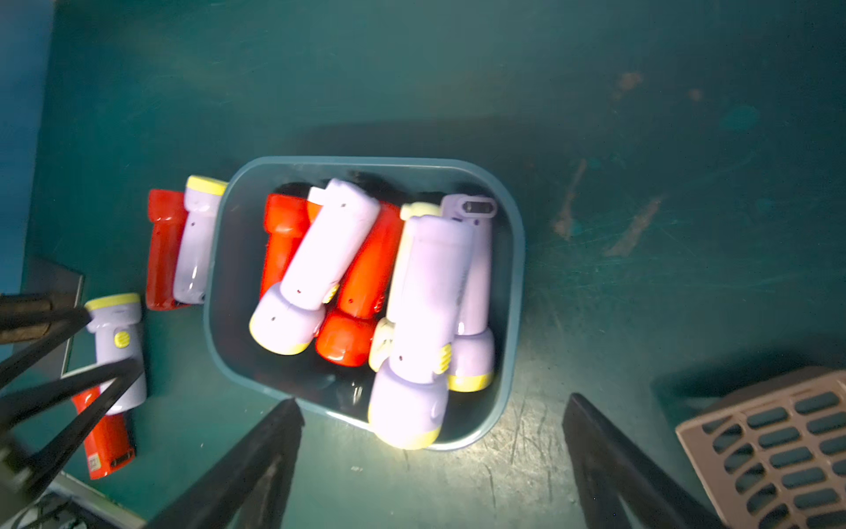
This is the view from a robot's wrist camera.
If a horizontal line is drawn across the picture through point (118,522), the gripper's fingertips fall above it.
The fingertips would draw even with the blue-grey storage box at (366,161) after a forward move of 14 centimetres.
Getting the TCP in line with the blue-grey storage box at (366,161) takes 4 centimetres left and 5 centimetres up.
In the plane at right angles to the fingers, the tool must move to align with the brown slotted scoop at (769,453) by 20 centimetres right and 9 centimetres down.
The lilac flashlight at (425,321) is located 8 centimetres from the end effector's fingertips.
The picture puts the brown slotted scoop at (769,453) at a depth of 17 centimetres.
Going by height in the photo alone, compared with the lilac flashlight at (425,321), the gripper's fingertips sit lower.
